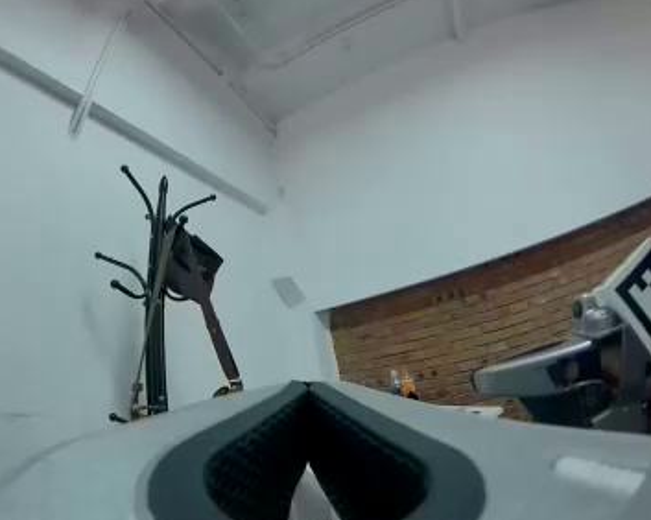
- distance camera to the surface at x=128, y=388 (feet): 2.4
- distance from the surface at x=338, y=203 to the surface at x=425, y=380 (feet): 4.0
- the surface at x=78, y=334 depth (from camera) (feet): 2.1
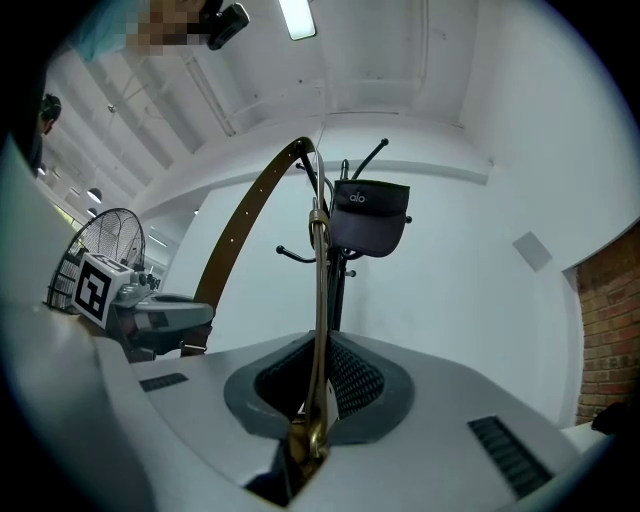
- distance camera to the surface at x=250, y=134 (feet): 4.9
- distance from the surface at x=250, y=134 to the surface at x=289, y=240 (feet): 5.9
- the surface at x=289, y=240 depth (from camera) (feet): 2.4
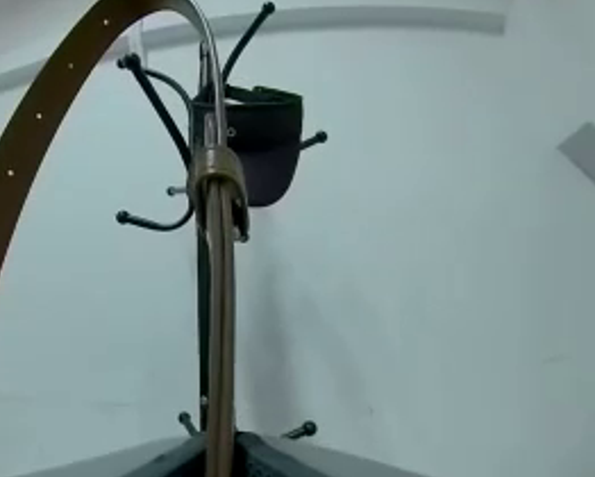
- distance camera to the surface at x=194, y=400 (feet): 2.2
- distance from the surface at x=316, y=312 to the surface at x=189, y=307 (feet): 0.9
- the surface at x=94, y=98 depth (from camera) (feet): 3.0
